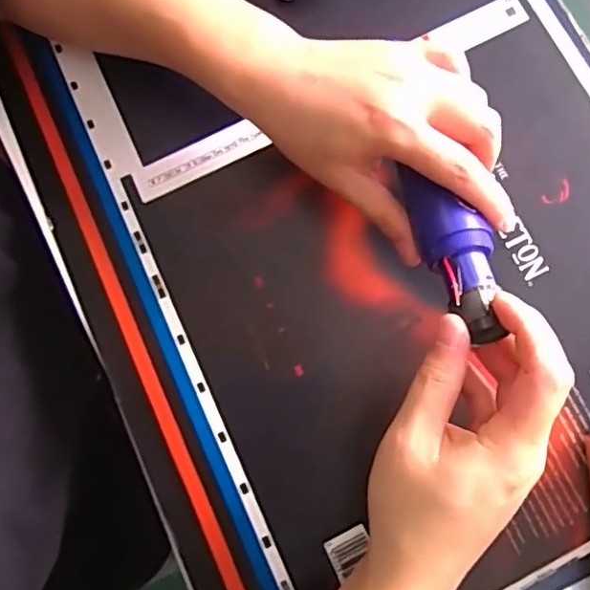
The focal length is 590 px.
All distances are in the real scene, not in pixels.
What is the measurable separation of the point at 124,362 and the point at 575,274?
0.952 ft

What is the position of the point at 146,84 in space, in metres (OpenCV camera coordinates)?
(-0.101, -0.146, 0.412)

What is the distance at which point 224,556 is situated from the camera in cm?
36.8

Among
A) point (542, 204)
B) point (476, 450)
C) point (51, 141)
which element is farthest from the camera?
point (51, 141)

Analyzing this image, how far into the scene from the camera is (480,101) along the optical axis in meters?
0.30

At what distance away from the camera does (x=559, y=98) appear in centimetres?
36.0

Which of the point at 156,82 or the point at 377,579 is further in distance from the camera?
the point at 156,82

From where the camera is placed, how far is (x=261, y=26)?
12.84 inches

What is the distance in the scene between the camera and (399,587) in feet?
0.91

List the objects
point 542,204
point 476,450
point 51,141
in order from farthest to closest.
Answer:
point 51,141, point 542,204, point 476,450

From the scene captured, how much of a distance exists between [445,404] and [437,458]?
0.02 meters

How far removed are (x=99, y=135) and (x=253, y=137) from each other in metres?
0.11

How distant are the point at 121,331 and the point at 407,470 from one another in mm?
209

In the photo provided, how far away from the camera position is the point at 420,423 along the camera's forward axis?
27.6 cm

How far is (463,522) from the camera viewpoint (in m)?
0.27

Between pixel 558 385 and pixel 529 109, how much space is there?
8.06 inches

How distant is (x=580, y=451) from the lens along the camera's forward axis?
1.127 feet

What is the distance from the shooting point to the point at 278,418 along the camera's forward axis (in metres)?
0.39

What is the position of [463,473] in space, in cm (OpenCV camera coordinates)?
(7.5, 7.9, 26.2)

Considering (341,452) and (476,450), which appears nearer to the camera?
(476,450)

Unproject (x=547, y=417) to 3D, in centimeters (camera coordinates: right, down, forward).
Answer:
(10.9, 5.3, 24.8)

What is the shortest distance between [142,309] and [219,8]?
190mm
